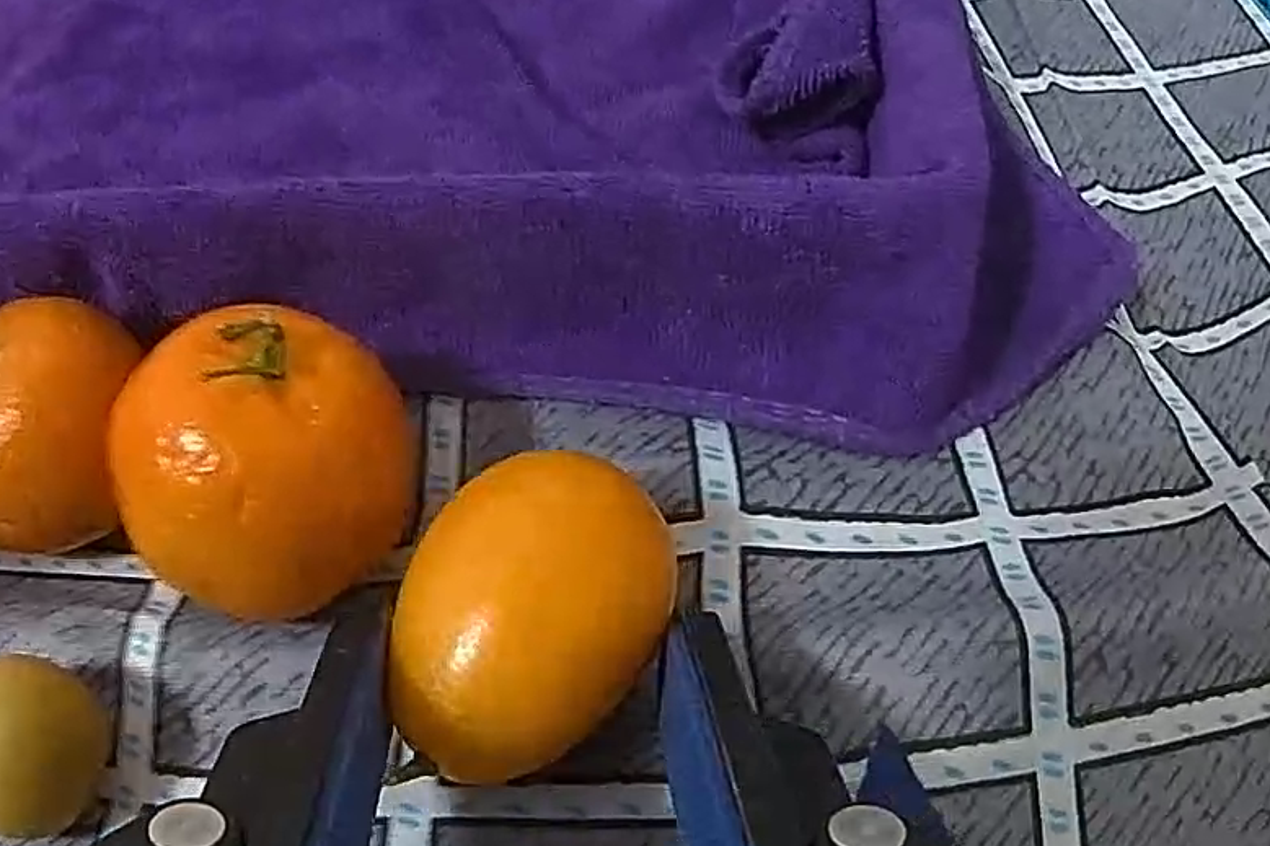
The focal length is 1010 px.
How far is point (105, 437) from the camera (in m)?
0.139
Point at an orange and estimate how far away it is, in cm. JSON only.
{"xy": [258, 442], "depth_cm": 12.3}
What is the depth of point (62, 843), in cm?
12.1
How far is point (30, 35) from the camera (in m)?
0.252
